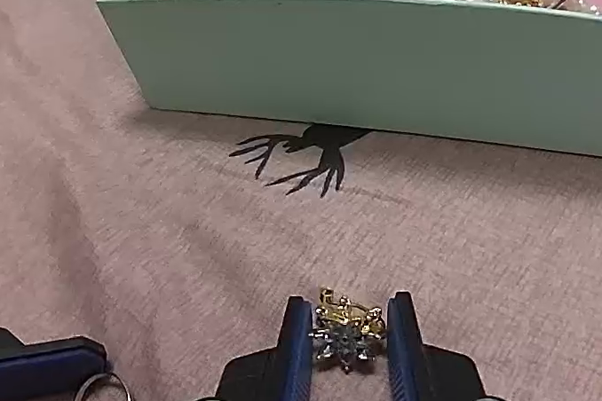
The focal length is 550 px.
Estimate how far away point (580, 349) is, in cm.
11.3
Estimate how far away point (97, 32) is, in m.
0.215
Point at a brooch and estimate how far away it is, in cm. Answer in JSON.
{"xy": [347, 330], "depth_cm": 12.0}
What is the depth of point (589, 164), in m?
0.148
